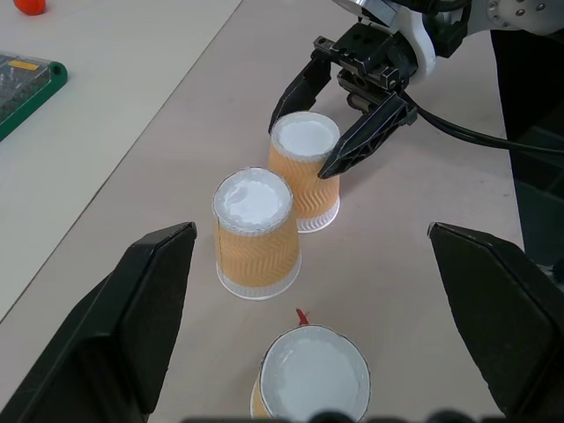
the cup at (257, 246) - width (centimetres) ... 5.6
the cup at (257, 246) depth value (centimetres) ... 22.1
